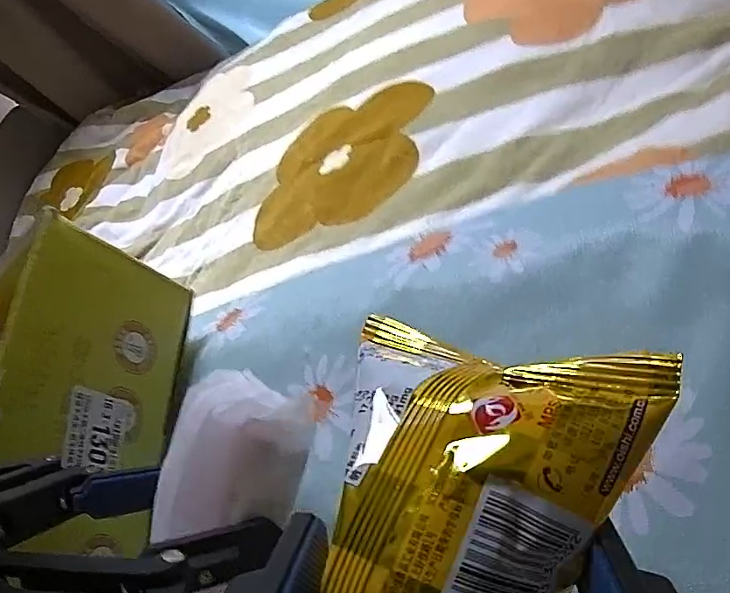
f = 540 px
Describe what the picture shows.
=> A black gripper holds a shiny gold foil packet above a blue and striped floral fabric, with a green box and a whitish translucent packet to the left.
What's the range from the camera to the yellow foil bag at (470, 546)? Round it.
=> 8 centimetres
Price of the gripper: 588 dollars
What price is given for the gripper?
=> 588 dollars
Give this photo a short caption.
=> Robot gripper holding a snack packet
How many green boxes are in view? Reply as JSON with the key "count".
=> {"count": 1}
